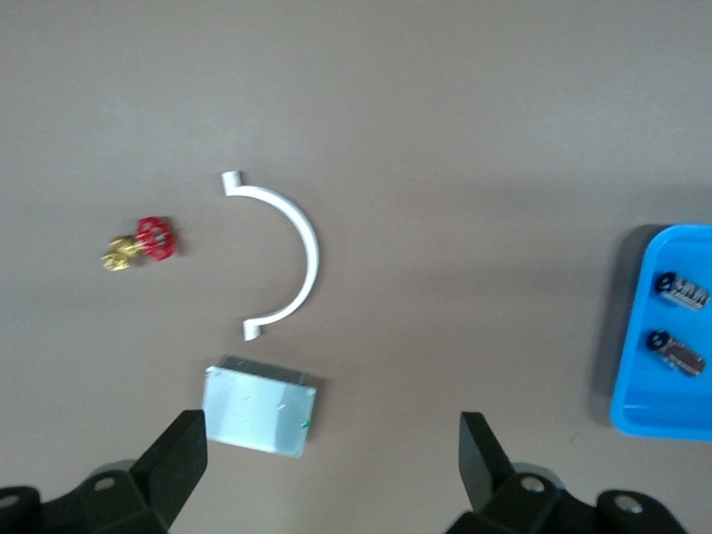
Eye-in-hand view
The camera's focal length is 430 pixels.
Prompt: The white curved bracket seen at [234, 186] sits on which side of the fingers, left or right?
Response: Left.

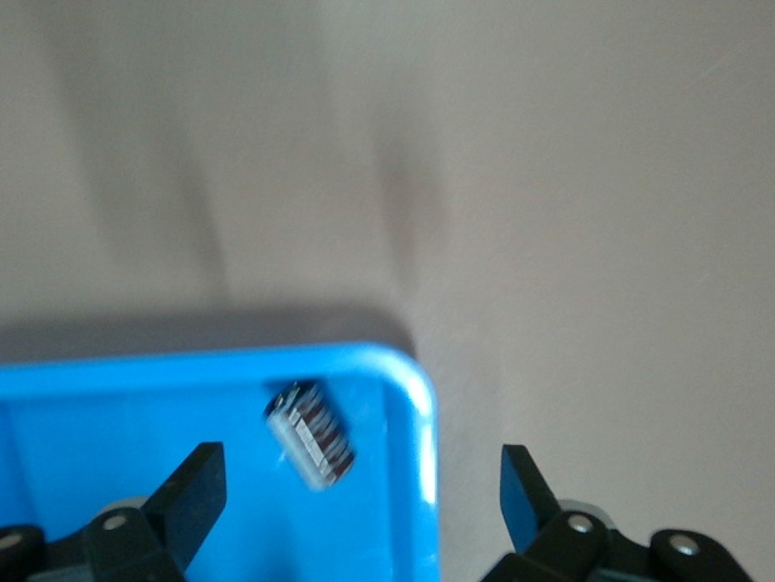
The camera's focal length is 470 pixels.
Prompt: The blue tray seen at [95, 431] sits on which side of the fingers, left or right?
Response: Left.

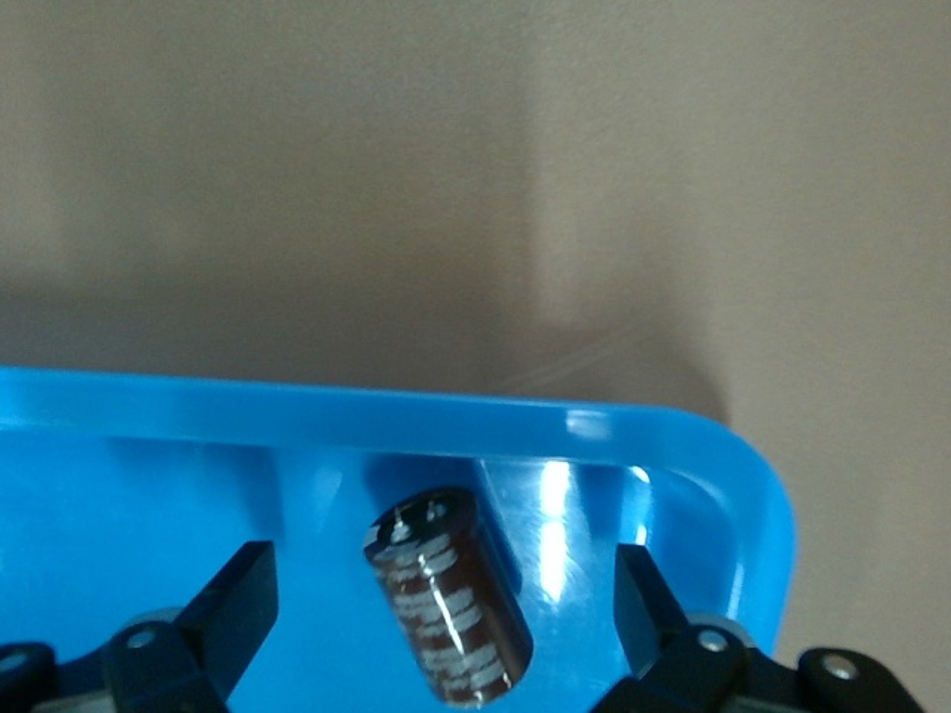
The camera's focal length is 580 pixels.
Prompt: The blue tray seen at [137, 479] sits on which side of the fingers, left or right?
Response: Left.

